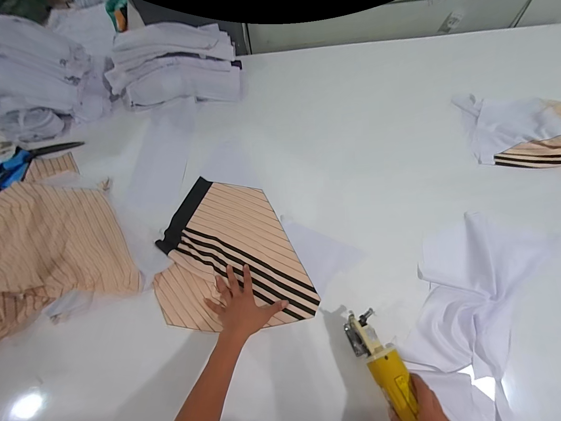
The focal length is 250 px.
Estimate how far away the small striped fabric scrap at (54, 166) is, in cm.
76.5
